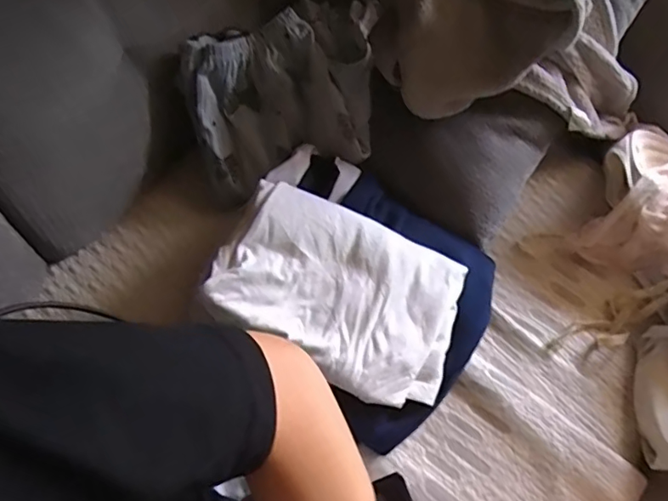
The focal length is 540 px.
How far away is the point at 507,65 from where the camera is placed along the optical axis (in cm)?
56.0

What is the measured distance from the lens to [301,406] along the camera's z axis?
261 millimetres

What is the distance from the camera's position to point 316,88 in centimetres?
58.6

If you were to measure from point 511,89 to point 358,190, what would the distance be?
0.656ft

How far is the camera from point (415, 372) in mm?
511

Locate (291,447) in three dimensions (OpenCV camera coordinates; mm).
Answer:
(-20, 92, 250)

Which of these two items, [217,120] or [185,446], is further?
[217,120]

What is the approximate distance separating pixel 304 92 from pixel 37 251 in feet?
1.104

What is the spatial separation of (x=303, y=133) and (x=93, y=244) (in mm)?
273

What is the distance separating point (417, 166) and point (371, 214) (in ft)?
0.292

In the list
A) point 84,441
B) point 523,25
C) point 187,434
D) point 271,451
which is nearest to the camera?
point 84,441

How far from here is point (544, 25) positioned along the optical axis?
0.529 metres

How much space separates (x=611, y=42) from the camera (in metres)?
0.610

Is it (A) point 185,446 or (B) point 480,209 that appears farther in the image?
(B) point 480,209

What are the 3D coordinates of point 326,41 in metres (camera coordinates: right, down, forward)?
(-0.008, -0.236, 0.604)

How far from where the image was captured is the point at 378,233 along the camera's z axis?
21.34 inches

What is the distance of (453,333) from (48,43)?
0.452 m

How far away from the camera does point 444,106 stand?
1.910 feet

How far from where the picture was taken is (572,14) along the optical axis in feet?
1.690

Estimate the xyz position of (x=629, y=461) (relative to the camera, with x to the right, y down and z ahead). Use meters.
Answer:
(0.293, 0.209, 0.532)

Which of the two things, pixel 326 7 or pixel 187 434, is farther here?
pixel 326 7

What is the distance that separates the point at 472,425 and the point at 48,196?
491mm

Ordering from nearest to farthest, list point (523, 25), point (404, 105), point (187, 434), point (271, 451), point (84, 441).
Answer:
1. point (84, 441)
2. point (187, 434)
3. point (271, 451)
4. point (523, 25)
5. point (404, 105)
